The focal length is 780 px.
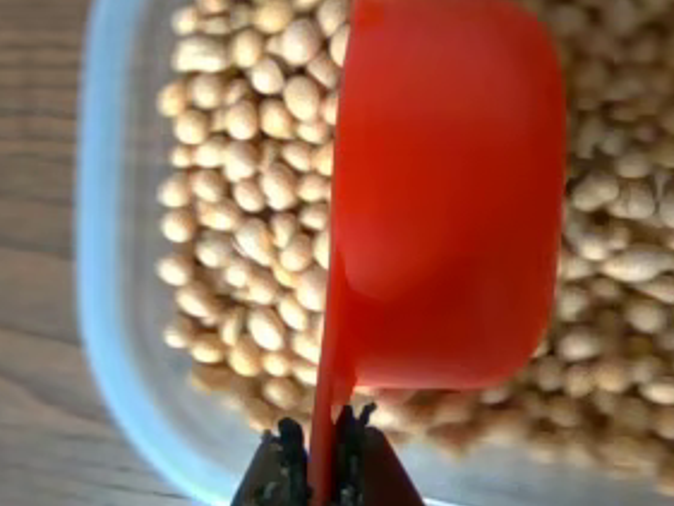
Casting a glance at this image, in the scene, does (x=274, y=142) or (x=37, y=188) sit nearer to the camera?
(x=274, y=142)

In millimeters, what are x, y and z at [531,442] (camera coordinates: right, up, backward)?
(34, -33, -140)

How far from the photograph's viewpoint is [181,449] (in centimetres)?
13.3

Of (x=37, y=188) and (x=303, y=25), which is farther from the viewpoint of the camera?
(x=37, y=188)

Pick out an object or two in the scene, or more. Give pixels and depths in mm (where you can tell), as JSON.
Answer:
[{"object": "red scoop", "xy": [440, 185], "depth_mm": 97}, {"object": "clear tub", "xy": [128, 77]}]

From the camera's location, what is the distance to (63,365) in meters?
0.22

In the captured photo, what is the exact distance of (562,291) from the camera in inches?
5.31

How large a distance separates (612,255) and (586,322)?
13 mm

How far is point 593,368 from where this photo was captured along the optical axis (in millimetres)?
137

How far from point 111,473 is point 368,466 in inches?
6.47

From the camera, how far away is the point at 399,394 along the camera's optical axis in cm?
14.1

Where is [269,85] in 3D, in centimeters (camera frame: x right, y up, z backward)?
(-1.2, 2.9, -13.2)

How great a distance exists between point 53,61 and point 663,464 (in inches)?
6.95

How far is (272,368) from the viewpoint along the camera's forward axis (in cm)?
13.9

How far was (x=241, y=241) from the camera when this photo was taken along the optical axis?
0.451 feet

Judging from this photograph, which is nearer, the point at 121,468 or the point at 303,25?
the point at 303,25

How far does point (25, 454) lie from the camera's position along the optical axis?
230mm

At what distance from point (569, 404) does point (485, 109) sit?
0.210 feet
